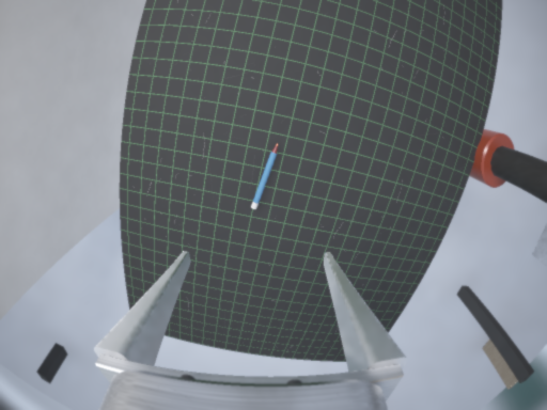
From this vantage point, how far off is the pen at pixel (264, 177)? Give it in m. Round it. 0.32
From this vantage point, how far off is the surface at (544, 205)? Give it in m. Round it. 1.05
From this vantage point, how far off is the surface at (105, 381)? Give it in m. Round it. 1.72
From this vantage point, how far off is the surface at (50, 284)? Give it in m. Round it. 1.25
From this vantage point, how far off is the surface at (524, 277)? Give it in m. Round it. 1.27
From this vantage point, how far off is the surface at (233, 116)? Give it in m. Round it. 0.30
